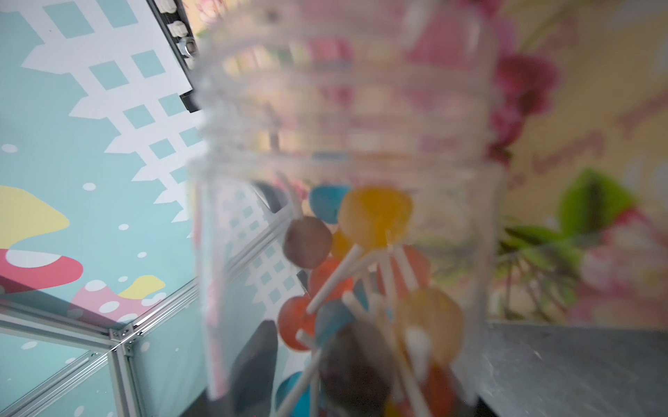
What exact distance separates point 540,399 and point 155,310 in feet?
2.519

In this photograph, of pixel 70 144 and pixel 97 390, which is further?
pixel 97 390

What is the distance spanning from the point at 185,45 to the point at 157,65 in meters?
0.201

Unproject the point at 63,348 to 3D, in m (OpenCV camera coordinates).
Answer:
(-0.584, 0.291, 0.497)

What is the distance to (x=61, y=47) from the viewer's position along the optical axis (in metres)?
0.286

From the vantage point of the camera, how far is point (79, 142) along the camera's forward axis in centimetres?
34.3

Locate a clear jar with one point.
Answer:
(343, 108)

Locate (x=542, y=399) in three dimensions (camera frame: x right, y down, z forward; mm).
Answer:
(87, 78, 98)

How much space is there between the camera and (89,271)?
45.3cm

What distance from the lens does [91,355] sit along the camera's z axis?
537 mm

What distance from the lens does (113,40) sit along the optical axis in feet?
1.014

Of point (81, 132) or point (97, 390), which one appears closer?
point (81, 132)

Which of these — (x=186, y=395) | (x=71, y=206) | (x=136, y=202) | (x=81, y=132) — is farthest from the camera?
(x=186, y=395)

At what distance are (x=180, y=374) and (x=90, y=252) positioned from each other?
318 millimetres

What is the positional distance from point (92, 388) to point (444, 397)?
32.20 inches

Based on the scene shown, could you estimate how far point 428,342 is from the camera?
0.064 meters

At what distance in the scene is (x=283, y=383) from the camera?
7.3 cm

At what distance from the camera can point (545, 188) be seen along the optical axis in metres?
0.053
